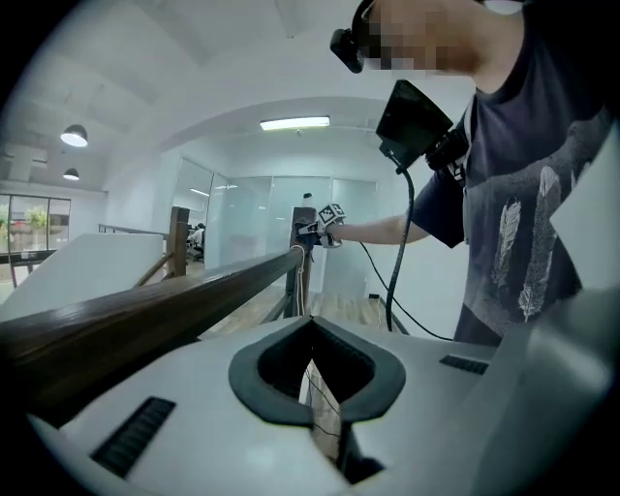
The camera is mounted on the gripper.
### Can you tell how far pixel x=247, y=239 is from the camera? In metres, please.
3.04m

### Could you estimate how far pixel x=272, y=194 is from the camera? In metres, please.
2.87m

### Does the gap between the lens and pixel x=235, y=280 exceed 0.6m? Return a boolean.
False

### the depth at pixel x=268, y=269? In metres, please.
0.39m

